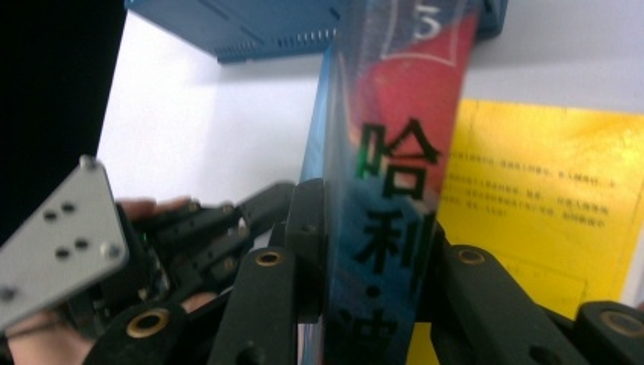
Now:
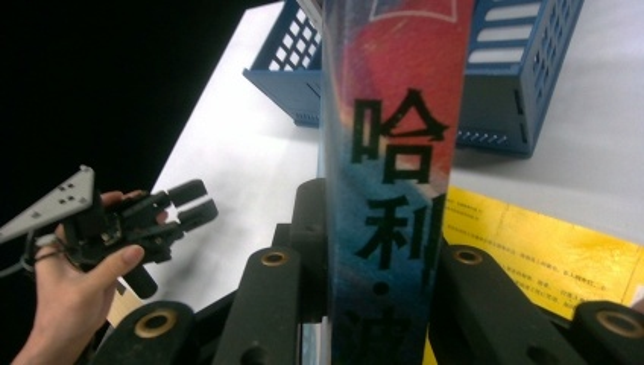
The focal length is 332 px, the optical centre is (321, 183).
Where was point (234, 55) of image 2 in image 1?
out of view
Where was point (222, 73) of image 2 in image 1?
[133, 23]
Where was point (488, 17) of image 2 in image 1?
out of view
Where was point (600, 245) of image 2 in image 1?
[604, 128]
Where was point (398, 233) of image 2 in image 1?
on the gripper
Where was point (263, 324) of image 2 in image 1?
on the gripper
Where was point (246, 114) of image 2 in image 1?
[167, 66]
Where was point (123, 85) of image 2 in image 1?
[49, 68]
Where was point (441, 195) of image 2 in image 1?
on the gripper
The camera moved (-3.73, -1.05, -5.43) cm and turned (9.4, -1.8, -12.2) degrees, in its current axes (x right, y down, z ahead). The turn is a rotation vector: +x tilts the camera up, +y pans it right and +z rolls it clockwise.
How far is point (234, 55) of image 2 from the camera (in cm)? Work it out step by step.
In image 1: out of view, so can't triangulate
Depth ≈ 56.0 cm
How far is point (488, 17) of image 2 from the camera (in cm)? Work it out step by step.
In image 1: out of view, so can't triangulate
Depth ≈ 30.8 cm
